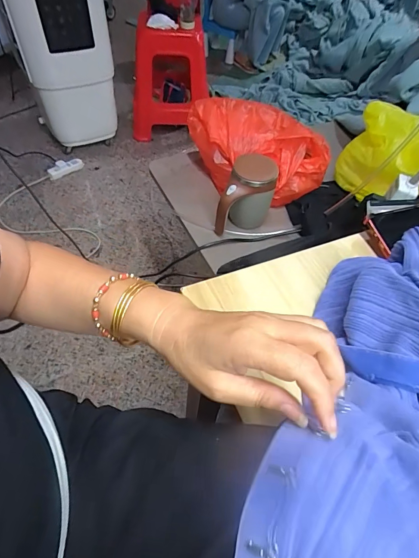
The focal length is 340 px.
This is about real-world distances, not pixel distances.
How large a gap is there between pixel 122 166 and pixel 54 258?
59.20 inches

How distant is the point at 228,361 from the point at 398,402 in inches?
6.31

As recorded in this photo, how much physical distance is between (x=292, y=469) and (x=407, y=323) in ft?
0.656

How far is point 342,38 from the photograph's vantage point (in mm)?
2230

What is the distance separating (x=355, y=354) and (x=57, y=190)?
60.23 inches

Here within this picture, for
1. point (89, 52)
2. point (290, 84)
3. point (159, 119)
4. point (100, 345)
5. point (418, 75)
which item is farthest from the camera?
point (290, 84)

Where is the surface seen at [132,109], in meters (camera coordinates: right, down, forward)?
(-0.422, -0.928, 1.878)

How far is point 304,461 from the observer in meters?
0.206

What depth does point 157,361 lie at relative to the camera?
111.3 cm

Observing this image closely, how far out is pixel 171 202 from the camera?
2.579 feet

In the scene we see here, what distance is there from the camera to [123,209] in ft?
4.963

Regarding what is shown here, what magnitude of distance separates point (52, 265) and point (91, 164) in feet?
5.006

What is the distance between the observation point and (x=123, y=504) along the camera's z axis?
0.262m

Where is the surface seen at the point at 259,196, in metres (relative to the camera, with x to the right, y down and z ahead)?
(0.096, -0.160, 0.665)

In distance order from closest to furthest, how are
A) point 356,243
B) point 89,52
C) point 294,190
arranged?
point 356,243
point 294,190
point 89,52

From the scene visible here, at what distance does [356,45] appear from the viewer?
2185 millimetres

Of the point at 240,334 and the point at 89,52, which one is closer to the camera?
the point at 240,334

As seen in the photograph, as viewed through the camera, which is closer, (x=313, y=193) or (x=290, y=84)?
(x=313, y=193)

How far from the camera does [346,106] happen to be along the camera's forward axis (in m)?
2.202

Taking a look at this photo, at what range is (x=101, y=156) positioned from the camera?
5.654 ft

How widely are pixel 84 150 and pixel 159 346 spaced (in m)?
1.728

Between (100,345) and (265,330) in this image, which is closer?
(265,330)

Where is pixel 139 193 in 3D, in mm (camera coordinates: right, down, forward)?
(-317, -386, 1563)
